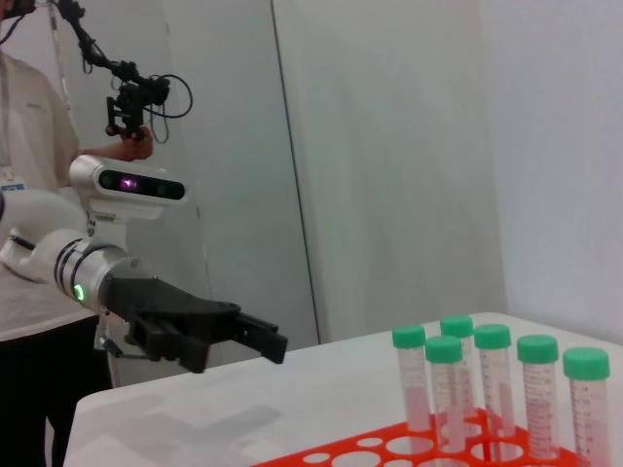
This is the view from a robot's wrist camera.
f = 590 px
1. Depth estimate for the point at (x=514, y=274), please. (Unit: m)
0.864 m.
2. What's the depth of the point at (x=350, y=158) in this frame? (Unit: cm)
175.8 cm.
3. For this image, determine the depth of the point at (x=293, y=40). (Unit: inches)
80.9 in.
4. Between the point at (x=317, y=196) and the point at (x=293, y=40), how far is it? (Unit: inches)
21.5 in.
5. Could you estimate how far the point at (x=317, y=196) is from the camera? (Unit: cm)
205.7 cm.
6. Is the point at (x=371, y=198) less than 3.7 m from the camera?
Yes.
